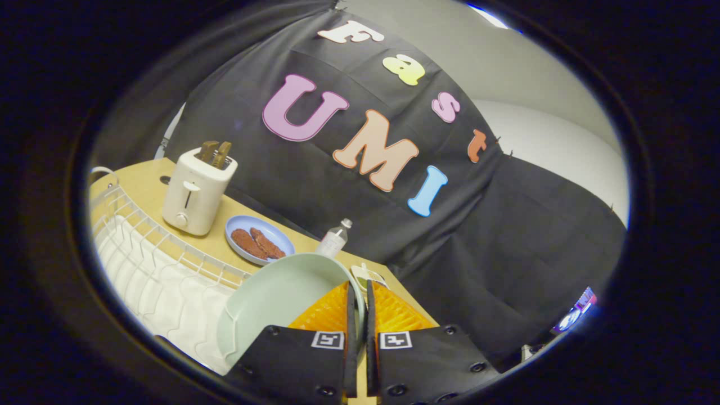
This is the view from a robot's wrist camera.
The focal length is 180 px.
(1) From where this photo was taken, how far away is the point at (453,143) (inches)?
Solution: 39.0 in
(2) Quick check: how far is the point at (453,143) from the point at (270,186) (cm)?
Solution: 105.7 cm
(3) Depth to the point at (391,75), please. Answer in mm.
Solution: 717 mm
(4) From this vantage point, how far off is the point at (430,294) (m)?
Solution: 1.004 m
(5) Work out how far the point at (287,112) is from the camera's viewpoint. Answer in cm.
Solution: 62.0 cm
